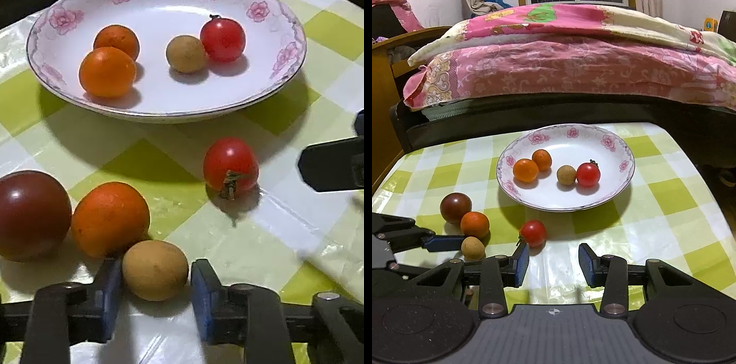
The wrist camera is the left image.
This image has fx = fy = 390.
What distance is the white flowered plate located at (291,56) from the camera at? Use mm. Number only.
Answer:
222
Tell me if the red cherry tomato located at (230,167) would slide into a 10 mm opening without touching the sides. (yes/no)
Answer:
no
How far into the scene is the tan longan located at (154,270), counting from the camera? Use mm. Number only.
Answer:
146
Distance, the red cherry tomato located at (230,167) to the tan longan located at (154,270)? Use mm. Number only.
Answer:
64
